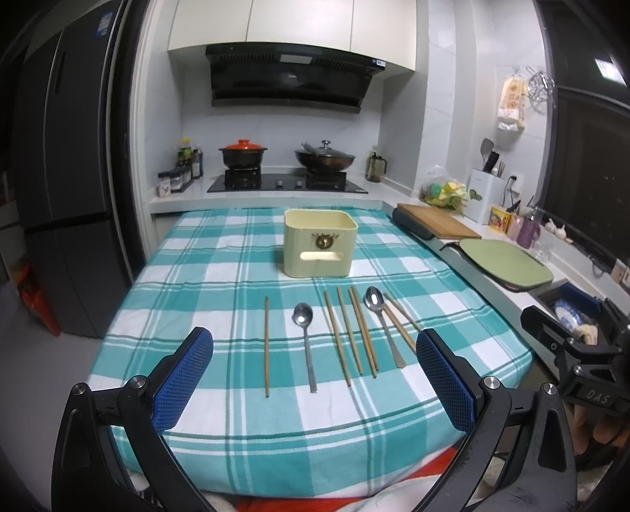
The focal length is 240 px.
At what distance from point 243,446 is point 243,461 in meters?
0.021

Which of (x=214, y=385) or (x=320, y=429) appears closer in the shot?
(x=320, y=429)

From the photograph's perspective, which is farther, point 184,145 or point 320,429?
point 184,145

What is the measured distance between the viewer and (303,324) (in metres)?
0.424

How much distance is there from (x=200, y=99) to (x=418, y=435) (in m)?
1.680

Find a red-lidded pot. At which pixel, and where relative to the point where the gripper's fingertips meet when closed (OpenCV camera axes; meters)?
[242, 152], offset (-0.330, -0.544, 0.904)

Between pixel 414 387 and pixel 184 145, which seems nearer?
pixel 414 387

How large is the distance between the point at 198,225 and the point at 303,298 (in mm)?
523

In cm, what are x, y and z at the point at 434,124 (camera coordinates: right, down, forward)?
(62.0, -69.4, 98.2)

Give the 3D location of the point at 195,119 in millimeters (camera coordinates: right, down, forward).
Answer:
(-702, -845, 1154)

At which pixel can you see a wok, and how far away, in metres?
[325,158], 1.080 metres

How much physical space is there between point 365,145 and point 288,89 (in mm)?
630

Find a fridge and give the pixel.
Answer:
(66, 177)

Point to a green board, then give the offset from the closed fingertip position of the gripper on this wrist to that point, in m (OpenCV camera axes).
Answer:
[506,266], offset (0.563, -0.019, 0.413)

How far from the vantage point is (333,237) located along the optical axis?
520mm

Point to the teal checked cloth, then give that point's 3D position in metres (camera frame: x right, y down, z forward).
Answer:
[204, 275], at (-0.252, 0.035, 0.530)

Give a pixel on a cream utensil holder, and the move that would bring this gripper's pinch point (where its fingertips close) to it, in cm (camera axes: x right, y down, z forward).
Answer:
(319, 243), offset (1.5, -7.2, 39.1)

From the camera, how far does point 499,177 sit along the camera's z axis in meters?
0.847

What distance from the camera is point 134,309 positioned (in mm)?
395

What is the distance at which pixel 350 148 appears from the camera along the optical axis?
145.7 cm

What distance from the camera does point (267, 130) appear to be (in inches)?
51.19

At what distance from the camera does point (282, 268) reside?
58.9 cm

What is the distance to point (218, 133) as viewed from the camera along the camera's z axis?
1239 millimetres
